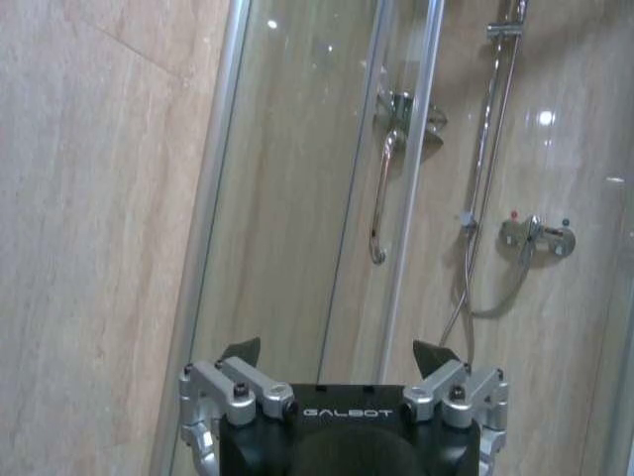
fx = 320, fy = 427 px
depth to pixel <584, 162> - 0.977 metres.
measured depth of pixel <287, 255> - 0.572 metres.
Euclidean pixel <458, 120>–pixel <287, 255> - 0.911 metres.
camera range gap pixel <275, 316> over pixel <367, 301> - 0.089 metres.
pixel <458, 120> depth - 1.193 metres.
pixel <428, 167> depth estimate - 1.233 metres.
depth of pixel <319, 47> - 0.587 metres.
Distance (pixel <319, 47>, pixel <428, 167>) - 0.768 metres.
